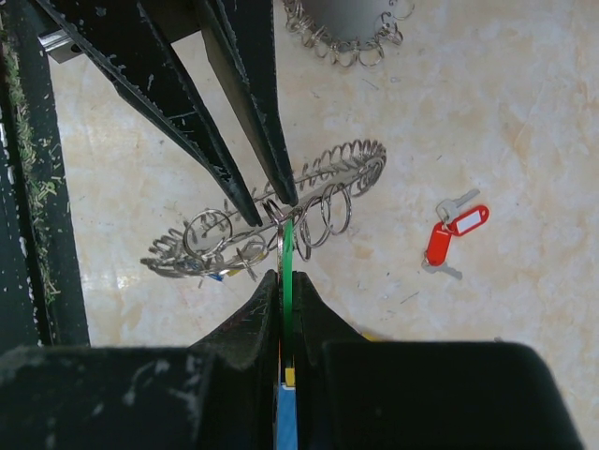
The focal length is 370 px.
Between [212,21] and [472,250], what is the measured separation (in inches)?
15.16

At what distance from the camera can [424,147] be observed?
37.6 centimetres

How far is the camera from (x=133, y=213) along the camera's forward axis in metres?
0.340

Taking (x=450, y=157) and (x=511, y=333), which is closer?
(x=450, y=157)

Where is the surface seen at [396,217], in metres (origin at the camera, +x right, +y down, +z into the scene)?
(0.101, -0.011, 0.384)

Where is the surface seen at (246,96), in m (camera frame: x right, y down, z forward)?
(-0.016, -0.040, 0.111)

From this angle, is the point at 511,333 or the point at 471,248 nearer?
the point at 471,248

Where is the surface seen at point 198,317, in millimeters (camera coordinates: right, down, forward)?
(-101, 89, 367)

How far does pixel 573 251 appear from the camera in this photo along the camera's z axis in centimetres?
43.0

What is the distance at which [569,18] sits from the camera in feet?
1.241

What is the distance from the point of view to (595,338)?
1.505ft

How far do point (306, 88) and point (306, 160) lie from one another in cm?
6.7

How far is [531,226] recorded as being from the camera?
0.414 metres

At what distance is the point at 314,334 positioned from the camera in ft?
0.266

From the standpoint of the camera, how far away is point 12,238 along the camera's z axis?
32.3 cm

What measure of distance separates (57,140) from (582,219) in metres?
0.565

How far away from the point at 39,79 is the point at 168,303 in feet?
0.761

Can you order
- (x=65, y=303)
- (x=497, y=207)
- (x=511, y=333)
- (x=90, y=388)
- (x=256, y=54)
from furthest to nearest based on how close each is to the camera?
(x=511, y=333), (x=497, y=207), (x=65, y=303), (x=256, y=54), (x=90, y=388)

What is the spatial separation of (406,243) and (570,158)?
0.213 m

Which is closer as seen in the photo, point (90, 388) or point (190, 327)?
point (90, 388)

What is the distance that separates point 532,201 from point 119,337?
0.462 m

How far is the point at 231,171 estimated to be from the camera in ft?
0.406

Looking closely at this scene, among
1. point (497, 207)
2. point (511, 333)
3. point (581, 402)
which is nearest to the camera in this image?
point (497, 207)
